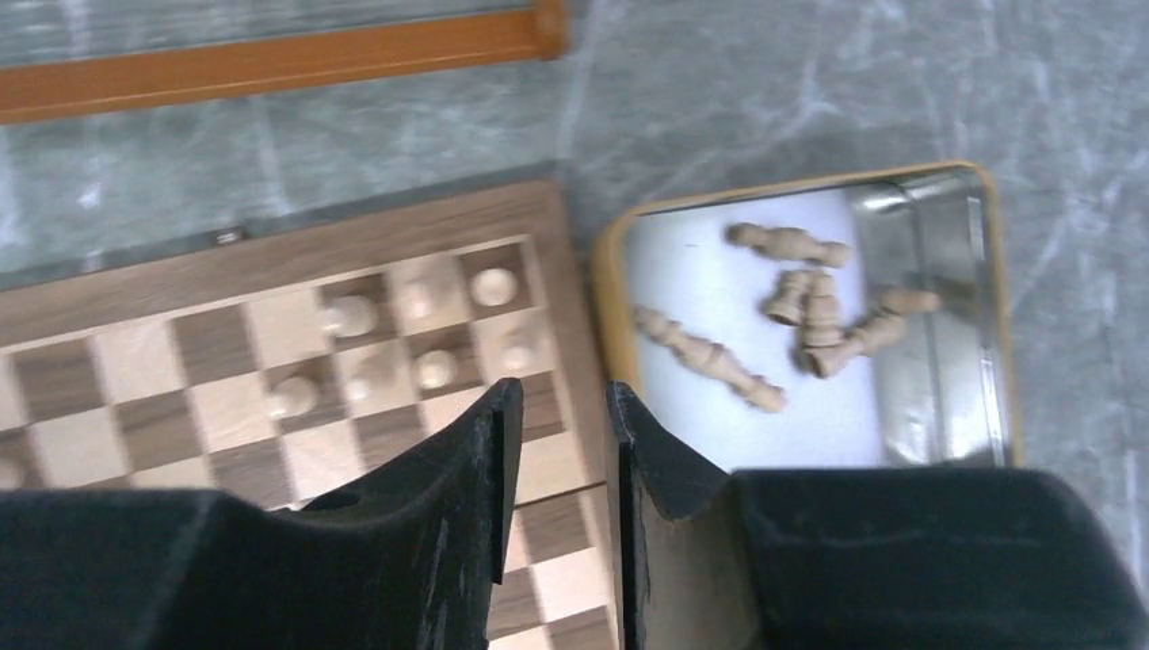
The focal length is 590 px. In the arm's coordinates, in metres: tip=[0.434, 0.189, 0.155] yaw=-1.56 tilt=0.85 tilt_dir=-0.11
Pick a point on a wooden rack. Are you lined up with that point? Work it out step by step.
Wooden rack: at (69, 88)
Going straight down, the gripper lands at: (535, 355)
Gap right in the image ≈ -0.189 m
Gap up in the image ≈ 0.110 m
Image right, in the arm's axes = (cos(yaw), sin(yaw)) = (cos(-1.56), sin(-1.56)) = (0.011, -1.000)
Image up, in the arm's axes = (-sin(yaw), cos(yaw)) = (1.000, 0.011)
Move = gap right × image right + gap up × image up = -0.189 × (0.011, -1.000) + 0.110 × (1.000, 0.011) = (0.108, 0.190) m
Target = tip + move = (0.434, 0.189) + (0.108, 0.190) = (0.542, 0.379) m
Distance to move = √(0.108² + 0.190²) = 0.219 m
Lined up (within 0.02 m)? 0.219 ≥ 0.02, so no
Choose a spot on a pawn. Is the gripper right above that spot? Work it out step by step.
Pawn: at (293, 400)
Going straight down, the gripper lands at: (535, 355)
Gap right in the image ≈ -0.105 m
Gap up in the image ≈ -0.019 m
Image right, in the arm's axes = (cos(yaw), sin(yaw)) = (cos(-1.56), sin(-1.56)) = (0.011, -1.000)
Image up, in the arm's axes = (-sin(yaw), cos(yaw)) = (1.000, 0.011)
Move = gap right × image right + gap up × image up = -0.105 × (0.011, -1.000) + (-0.019) × (1.000, 0.011) = (-0.020, 0.105) m
Target = tip + move = (0.434, 0.189) + (-0.020, 0.105) = (0.414, 0.294) m
Distance to move = √((-0.020)² + 0.105²) = 0.107 m
Lined up (within 0.02 m)? 0.107 ≥ 0.02, so no
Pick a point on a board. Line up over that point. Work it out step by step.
Board: at (149, 348)
Going straight down, the gripper lands at: (535, 355)
Gap right in the image ≈ -0.162 m
Gap up in the image ≈ 0.004 m
Image right, in the arm's axes = (cos(yaw), sin(yaw)) = (cos(-1.56), sin(-1.56)) = (0.011, -1.000)
Image up, in the arm's axes = (-sin(yaw), cos(yaw)) = (1.000, 0.011)
Move = gap right × image right + gap up × image up = -0.162 × (0.011, -1.000) + 0.004 × (1.000, 0.011) = (0.002, 0.162) m
Target = tip + move = (0.434, 0.189) + (0.002, 0.162) = (0.436, 0.351) m
Distance to move = √(0.002² + 0.162²) = 0.162 m
Already lined up (within 0.02 m)? 0.162 ≥ 0.02, so no
